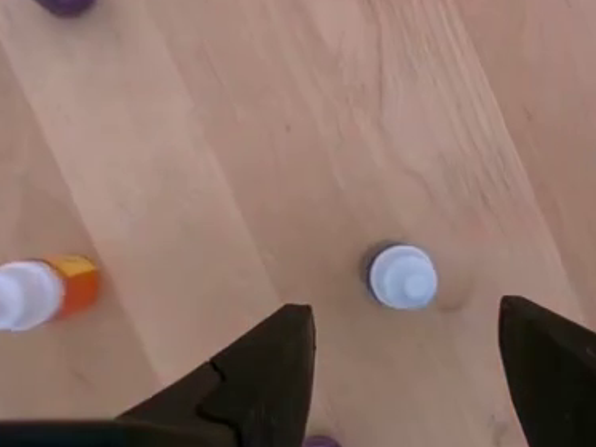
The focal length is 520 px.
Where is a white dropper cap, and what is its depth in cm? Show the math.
Pixel: (10, 299)
Edge pixels: (10, 264), (10, 329)
Apparent span = 329 − 264 = 65 px
Real span ≈ 1.7 cm
Distance from the camera = focal length × real span / apparent span = 520 × 1.7 / 65 = 13.6 cm
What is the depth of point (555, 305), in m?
0.18
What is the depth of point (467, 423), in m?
0.18
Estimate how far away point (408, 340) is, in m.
0.18
